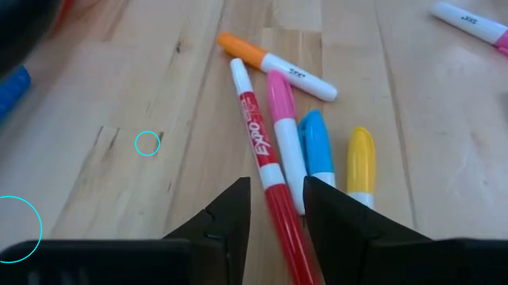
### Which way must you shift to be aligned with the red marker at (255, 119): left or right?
left

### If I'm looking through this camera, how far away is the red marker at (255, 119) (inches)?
5.6 inches

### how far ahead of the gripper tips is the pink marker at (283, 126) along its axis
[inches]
1.5 inches

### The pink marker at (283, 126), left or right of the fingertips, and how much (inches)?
right 0.2 inches

